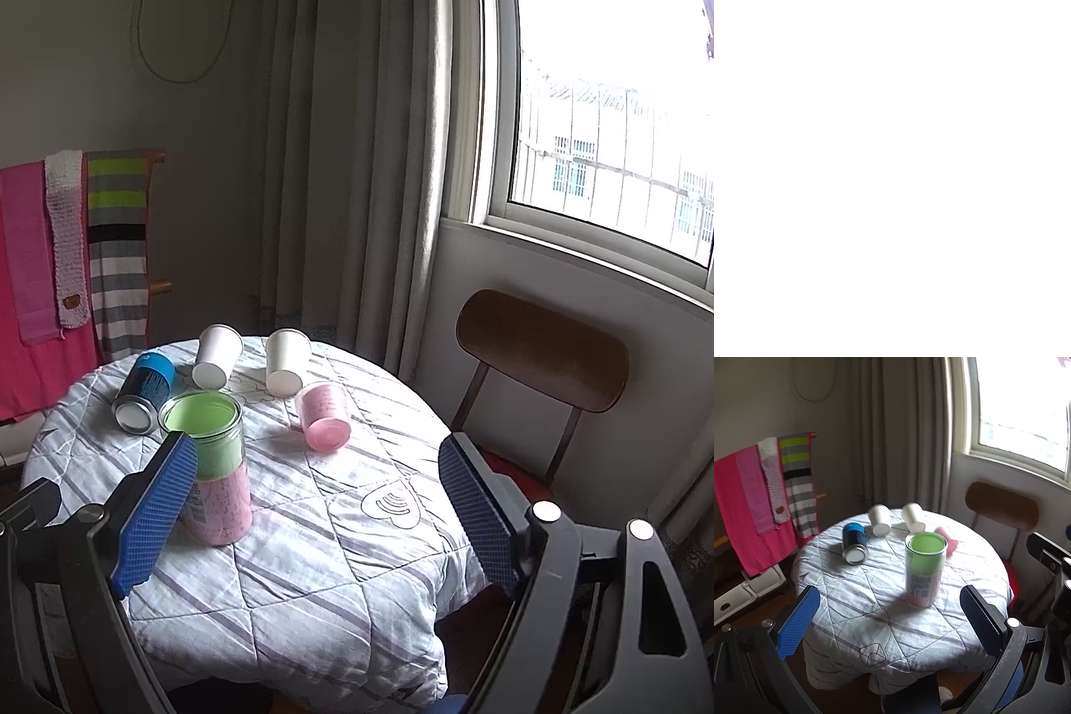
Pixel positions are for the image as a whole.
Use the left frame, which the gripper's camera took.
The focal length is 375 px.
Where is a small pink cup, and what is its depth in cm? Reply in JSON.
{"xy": [323, 415], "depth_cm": 40.5}
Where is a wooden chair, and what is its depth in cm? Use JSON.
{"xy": [540, 349], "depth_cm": 71.3}
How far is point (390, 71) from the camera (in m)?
0.772
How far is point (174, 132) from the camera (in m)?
1.260
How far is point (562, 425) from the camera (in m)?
0.732
